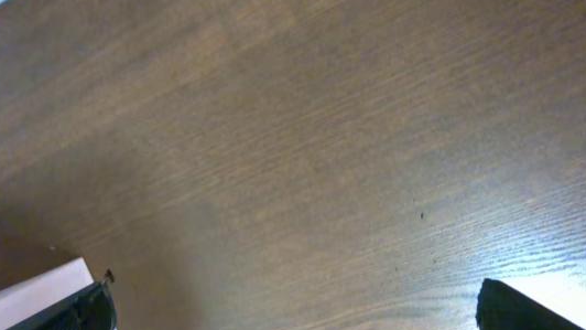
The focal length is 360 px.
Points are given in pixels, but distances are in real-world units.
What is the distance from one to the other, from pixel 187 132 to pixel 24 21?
0.659 feet

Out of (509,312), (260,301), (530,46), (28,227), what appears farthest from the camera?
(28,227)

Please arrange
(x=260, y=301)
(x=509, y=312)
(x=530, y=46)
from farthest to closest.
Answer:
(x=260, y=301) > (x=530, y=46) > (x=509, y=312)

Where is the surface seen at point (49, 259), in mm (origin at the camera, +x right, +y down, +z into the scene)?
(-257, 100, 368)

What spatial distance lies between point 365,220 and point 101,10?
312mm

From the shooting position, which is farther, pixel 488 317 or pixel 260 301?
pixel 260 301

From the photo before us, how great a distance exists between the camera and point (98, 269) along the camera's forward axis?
0.360 meters

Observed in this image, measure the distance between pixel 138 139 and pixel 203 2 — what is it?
0.460ft

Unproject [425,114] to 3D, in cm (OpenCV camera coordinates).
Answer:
(11.1, -4.2, 30.0)

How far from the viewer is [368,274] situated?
1.047ft

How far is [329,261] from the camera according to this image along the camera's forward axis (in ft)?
1.061

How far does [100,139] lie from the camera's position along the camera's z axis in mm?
346

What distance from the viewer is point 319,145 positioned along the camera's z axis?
315 millimetres

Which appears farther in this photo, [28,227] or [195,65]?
[28,227]

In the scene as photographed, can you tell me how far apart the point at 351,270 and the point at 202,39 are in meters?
0.249

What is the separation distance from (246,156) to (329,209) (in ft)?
0.293

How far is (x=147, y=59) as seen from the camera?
332 millimetres

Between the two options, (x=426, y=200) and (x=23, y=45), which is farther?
(x=23, y=45)

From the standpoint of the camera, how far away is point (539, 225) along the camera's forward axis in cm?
29.5

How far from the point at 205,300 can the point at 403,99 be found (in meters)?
0.262

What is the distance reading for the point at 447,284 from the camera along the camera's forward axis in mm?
310

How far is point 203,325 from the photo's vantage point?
34.8cm

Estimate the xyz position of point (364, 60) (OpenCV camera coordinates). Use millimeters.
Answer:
(60, -88, 304)
